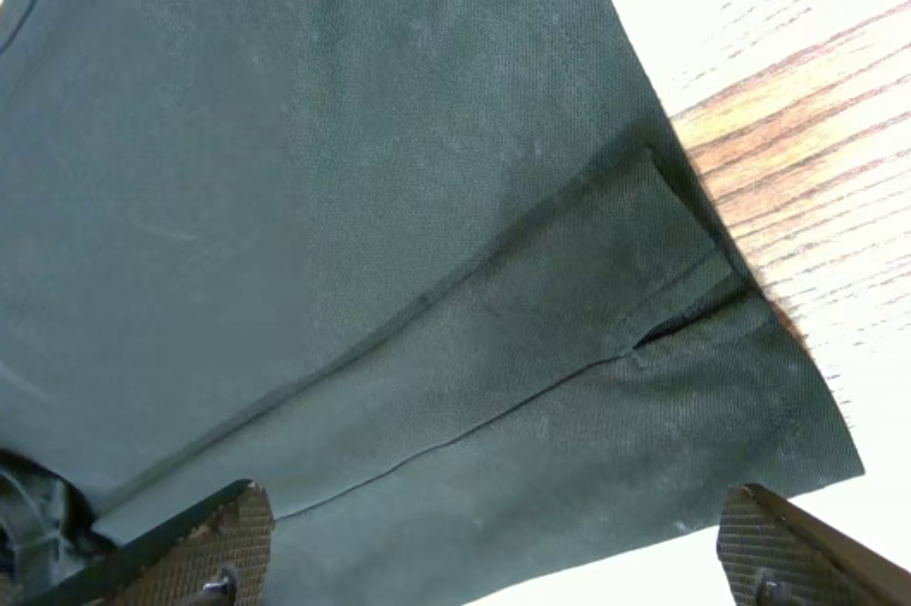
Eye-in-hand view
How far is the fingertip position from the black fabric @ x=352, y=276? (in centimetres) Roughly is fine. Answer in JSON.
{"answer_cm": 14}
